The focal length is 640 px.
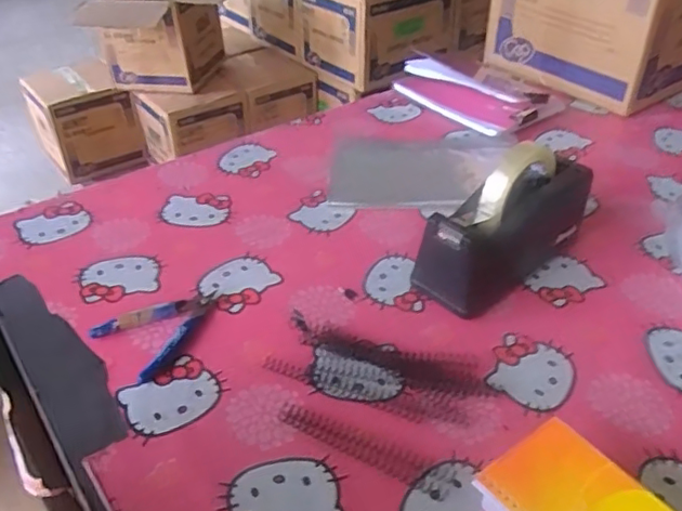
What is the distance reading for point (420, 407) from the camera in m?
0.54

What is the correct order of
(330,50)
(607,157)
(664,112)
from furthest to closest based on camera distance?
(330,50) → (664,112) → (607,157)

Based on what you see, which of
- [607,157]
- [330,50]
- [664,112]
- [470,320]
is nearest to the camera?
[470,320]

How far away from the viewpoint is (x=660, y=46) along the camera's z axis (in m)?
0.95

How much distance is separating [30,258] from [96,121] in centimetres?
175.6

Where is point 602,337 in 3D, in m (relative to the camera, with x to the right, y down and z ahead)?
(0.248, 0.078, 0.610)

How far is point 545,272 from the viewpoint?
68.8 cm

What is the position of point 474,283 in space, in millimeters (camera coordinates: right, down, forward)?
(131, 27, 629)

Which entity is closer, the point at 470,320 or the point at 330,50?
the point at 470,320

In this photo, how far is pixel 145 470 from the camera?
19.45 inches

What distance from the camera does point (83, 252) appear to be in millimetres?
717

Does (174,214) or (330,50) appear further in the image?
(330,50)

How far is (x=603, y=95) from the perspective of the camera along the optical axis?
39.35 inches

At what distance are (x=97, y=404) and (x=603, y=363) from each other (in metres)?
0.45

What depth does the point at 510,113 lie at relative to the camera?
3.091 feet

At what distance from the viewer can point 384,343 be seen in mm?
597

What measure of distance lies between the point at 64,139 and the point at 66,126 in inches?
3.32

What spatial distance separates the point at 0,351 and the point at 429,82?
74.4 cm

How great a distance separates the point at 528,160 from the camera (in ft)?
2.07

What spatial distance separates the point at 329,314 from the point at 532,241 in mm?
215

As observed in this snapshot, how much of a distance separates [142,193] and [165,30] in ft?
4.74

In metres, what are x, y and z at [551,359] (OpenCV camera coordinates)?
(0.193, 0.096, 0.588)

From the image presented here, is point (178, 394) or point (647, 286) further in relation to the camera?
point (647, 286)
